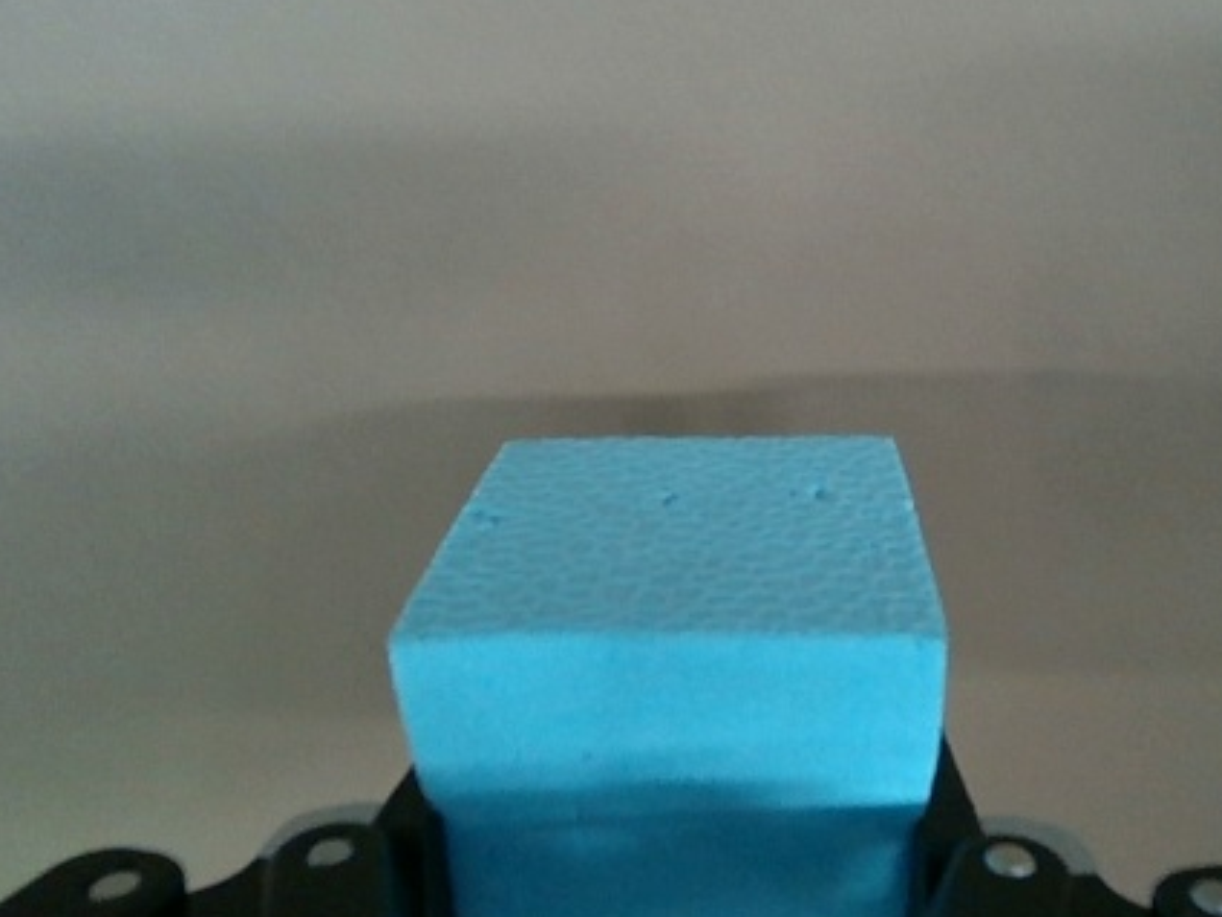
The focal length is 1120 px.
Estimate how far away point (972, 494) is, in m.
0.22
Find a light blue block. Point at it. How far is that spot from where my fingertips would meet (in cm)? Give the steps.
Where the fingertips would meet: pixel (697, 789), depth ~ 16.4 cm
Light blue block: pixel (672, 644), depth ~ 11.7 cm
Ahead = object depth - fingertip depth = 11.7 - 16.4 = -4.7 cm
Right of the fingertips ~ 0.0 cm
Down from the fingertips ~ -3.3 cm
Distance = sqrt(ahead**2 + right**2 + down**2) = sqrt((-4.7)**2 + 0.0**2 + (-3.3)**2) = 5.7 cm
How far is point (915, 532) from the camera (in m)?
0.14
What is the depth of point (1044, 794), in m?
0.25
